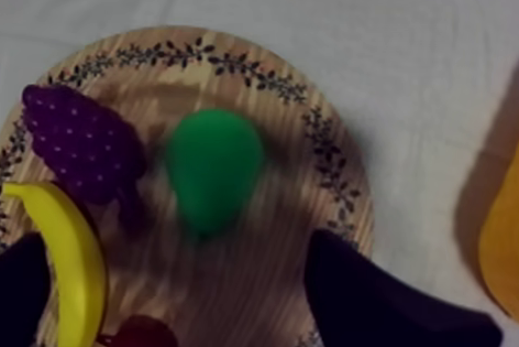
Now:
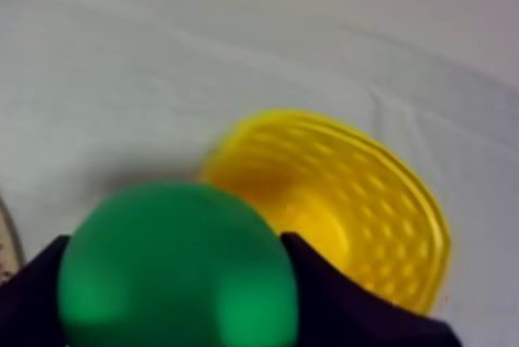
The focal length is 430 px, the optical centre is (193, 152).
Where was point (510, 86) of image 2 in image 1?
out of view
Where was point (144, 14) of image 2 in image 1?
out of view
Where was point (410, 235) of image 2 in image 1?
out of view
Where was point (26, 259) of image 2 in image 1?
[365, 176]
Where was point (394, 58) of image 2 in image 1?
out of view
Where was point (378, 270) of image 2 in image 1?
out of view
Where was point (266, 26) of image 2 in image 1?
out of view
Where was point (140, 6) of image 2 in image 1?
out of view
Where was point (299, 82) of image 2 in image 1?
out of view
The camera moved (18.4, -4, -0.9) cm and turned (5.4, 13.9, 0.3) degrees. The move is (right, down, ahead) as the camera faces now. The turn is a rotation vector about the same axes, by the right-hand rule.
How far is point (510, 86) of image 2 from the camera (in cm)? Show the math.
Match in image 1: out of view, so can't triangulate
Estimated depth: about 41.6 cm
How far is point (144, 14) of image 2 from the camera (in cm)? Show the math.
Match in image 1: out of view, so can't triangulate
Estimated depth: about 39.1 cm
